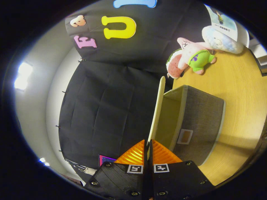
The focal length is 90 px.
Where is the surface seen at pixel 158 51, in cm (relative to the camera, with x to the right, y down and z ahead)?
(19.7, -48.0, 66.1)

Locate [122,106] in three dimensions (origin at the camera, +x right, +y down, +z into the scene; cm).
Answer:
(-13.2, 9.3, 105.0)

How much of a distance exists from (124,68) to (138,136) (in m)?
0.995

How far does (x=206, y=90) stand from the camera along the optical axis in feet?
0.934

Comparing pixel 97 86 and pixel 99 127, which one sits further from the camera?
pixel 97 86

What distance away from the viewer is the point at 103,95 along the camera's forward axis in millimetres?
1101

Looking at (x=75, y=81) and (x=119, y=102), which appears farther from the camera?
(x=75, y=81)

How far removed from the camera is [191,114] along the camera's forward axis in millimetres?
157

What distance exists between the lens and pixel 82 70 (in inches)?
49.70

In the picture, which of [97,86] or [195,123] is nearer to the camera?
[195,123]

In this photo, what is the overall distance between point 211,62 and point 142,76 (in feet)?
2.988

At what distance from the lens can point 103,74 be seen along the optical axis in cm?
118.2

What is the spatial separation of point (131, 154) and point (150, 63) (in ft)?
3.184

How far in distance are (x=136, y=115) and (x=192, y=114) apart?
881 millimetres

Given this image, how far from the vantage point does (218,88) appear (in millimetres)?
212

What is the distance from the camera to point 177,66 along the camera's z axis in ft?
1.568

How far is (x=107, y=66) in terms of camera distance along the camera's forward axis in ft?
3.952
